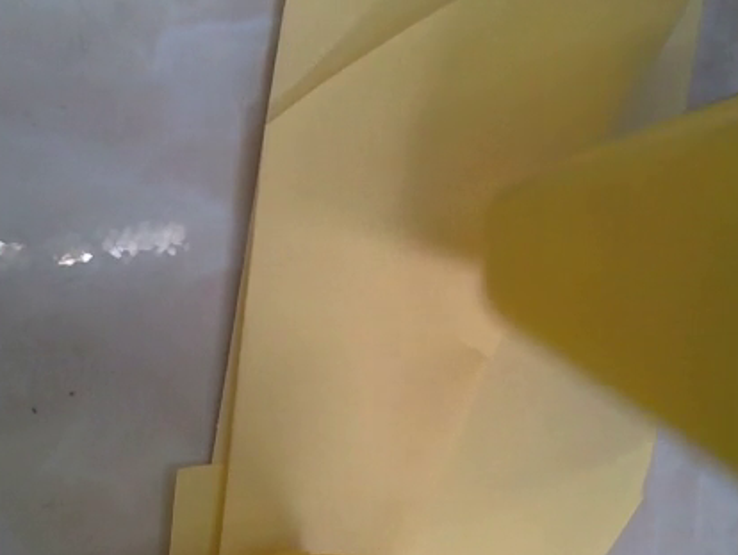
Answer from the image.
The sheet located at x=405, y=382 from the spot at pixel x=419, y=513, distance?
0.021 meters
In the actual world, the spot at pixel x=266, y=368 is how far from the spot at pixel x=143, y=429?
0.017 meters
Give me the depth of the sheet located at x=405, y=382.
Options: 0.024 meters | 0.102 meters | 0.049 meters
0.102 meters
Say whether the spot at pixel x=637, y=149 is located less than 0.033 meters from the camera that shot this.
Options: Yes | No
No
